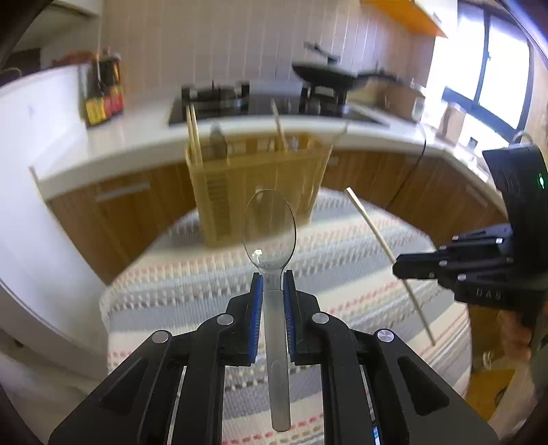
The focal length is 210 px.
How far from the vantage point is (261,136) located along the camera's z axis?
0.930 ft

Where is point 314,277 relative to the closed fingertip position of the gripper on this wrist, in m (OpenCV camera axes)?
(0.059, 0.039, 0.165)

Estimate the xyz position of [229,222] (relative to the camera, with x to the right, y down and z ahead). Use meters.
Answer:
(-0.061, -0.006, 0.284)

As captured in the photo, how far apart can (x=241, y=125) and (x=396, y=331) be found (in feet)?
1.552

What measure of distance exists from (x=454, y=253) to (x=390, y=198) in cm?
79.3

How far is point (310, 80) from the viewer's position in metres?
0.628

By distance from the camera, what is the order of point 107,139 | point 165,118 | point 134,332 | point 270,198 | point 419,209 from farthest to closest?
point 419,209
point 165,118
point 107,139
point 134,332
point 270,198

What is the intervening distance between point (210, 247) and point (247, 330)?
254 mm

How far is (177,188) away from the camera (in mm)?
427

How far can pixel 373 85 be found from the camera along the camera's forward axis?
39.20 inches

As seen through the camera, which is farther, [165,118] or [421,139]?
[421,139]

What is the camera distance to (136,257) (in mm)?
507

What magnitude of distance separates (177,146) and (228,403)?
418 mm

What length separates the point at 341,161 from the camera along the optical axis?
1.842 ft

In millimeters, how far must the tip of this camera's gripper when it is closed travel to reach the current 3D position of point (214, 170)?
143

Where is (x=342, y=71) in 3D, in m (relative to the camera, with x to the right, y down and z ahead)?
(0.227, -0.517, 0.532)

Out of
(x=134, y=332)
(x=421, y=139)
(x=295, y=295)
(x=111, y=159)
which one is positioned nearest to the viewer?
(x=295, y=295)

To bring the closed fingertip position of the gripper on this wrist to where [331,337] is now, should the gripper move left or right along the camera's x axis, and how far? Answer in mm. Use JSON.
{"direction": "right", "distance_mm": 21}

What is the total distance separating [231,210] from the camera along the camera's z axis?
0.881 ft

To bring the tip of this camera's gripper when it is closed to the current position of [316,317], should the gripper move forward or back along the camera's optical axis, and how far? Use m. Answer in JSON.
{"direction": "back", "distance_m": 0.054}

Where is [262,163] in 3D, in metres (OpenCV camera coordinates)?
(-0.013, -0.072, 0.232)

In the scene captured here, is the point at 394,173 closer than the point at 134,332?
No

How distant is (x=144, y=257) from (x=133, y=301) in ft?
0.254

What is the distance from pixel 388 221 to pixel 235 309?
1.325ft

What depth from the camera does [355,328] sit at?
0.243 meters

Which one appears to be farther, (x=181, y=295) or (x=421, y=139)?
(x=421, y=139)

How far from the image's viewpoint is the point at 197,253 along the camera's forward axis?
1.003ft
